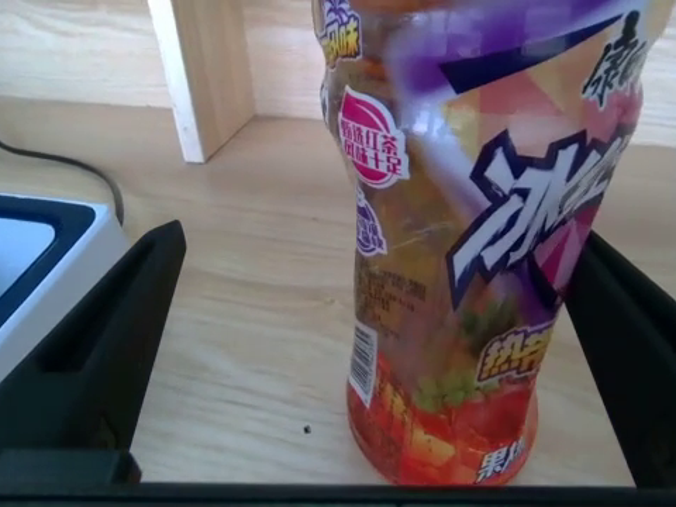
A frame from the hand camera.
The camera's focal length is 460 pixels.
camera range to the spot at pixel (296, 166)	13.5 in
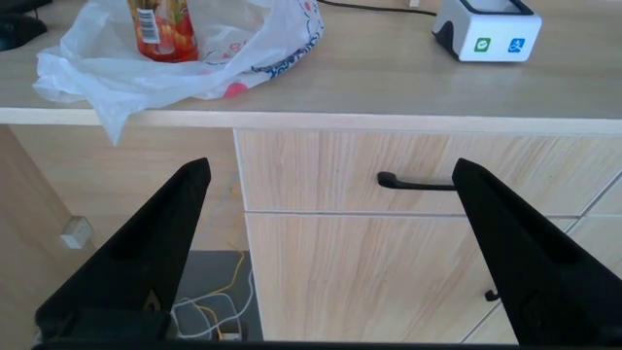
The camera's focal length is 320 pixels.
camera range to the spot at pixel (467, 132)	13.8 in
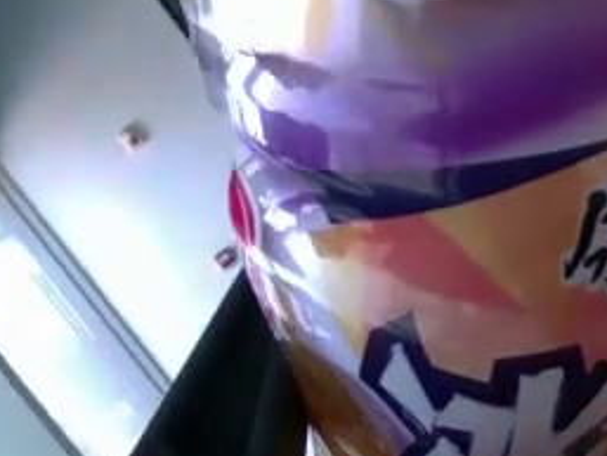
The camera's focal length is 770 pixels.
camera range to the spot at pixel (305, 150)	2.7 in
